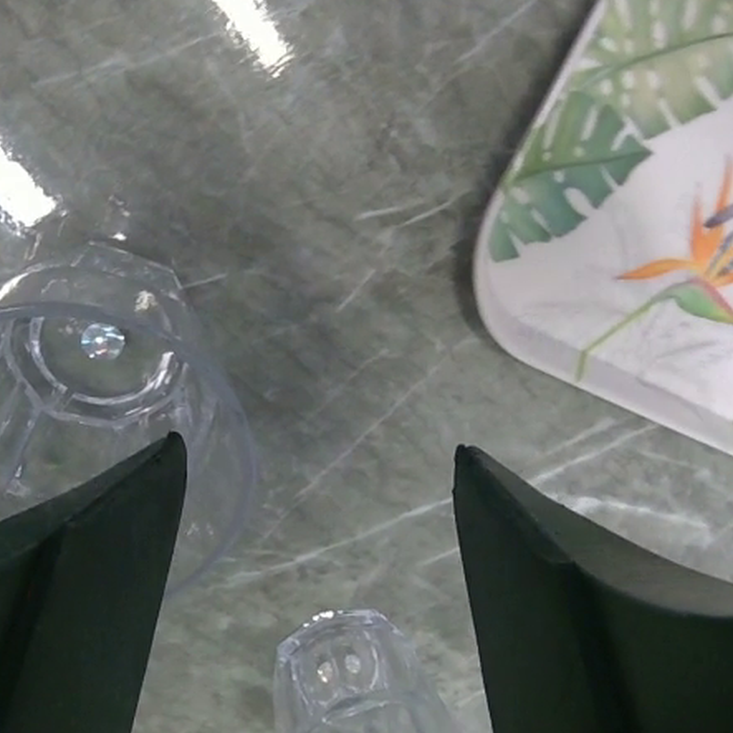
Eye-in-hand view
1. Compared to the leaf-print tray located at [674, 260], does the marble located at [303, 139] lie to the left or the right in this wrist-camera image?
Left.
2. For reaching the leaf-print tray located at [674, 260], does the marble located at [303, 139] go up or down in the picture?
Down.
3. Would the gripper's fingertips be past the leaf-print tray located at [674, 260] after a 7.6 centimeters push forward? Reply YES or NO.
NO.
